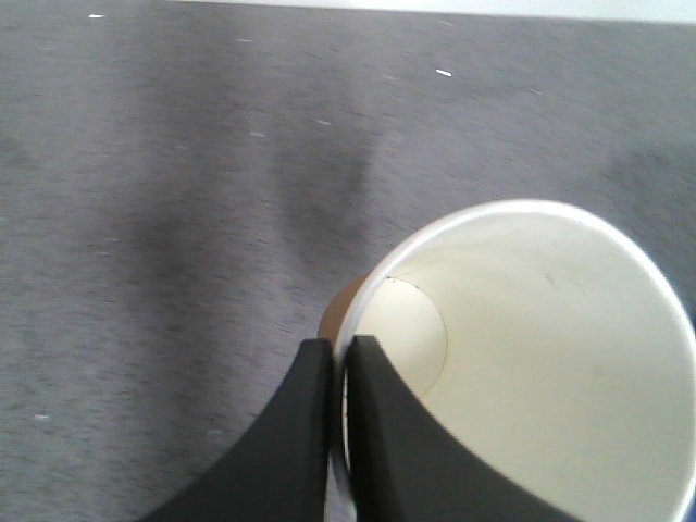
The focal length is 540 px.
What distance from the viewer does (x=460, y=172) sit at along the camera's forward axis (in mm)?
421

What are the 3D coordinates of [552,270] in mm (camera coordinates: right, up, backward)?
(60, -9, -153)

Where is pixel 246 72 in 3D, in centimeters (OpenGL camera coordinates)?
(-7.1, 13.0, -41.9)

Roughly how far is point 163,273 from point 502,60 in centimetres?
32.8

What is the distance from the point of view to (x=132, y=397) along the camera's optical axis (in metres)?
0.33

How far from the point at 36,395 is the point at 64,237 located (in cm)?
9.9

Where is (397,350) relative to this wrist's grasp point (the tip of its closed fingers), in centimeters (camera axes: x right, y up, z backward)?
(2.3, -1.3, -8.8)

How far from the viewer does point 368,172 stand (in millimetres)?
408

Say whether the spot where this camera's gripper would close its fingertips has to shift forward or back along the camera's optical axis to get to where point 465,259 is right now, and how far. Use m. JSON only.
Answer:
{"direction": "forward", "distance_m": 0.055}

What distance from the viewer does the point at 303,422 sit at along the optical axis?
83 mm

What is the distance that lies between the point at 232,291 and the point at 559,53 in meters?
0.35

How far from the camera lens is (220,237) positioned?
372 millimetres

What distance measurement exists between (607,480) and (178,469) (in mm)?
257

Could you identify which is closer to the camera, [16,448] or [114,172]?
[16,448]

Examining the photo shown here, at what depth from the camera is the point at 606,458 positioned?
14.0cm

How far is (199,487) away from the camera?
6.6 centimetres

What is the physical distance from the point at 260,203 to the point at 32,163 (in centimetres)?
15.5

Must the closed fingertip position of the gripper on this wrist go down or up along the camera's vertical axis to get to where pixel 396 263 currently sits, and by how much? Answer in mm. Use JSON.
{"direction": "up", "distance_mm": 25}

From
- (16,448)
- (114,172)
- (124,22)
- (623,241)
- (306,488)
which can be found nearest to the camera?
(306,488)

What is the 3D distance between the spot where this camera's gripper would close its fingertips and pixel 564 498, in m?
0.07

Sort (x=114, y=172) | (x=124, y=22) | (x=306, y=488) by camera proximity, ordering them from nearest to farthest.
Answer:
(x=306, y=488) < (x=114, y=172) < (x=124, y=22)

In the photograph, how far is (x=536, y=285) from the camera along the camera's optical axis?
16.2cm

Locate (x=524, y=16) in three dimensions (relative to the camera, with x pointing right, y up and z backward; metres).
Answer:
(0.165, 0.198, -0.483)

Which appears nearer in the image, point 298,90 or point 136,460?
point 136,460

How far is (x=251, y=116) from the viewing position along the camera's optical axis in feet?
1.33

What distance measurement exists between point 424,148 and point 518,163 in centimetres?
7.7

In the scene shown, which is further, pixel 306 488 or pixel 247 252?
pixel 247 252
